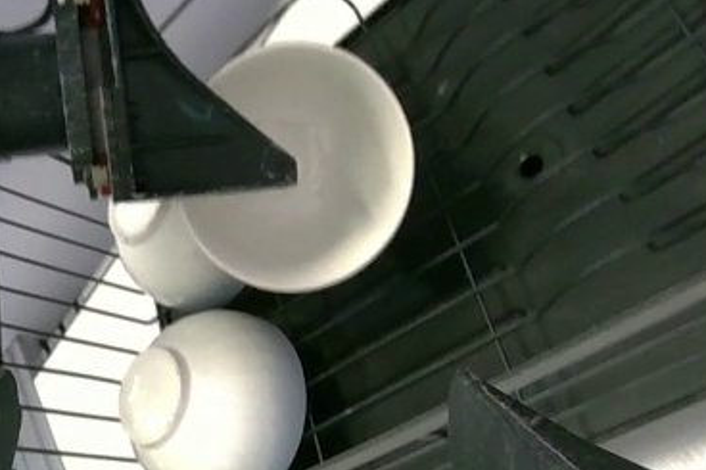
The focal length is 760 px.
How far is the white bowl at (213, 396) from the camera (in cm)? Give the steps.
Real span ≈ 10.0 cm
Edges: (134, 446), (299, 368)
Span in the image = sqrt((299 - 134)^2 + (446 - 368)^2) = 183 px
Depth = focal length * real span / span in the image = 760 * 10.0 / 183 = 41.5 cm
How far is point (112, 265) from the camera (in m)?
0.689
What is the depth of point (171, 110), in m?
0.328
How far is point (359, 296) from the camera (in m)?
0.455
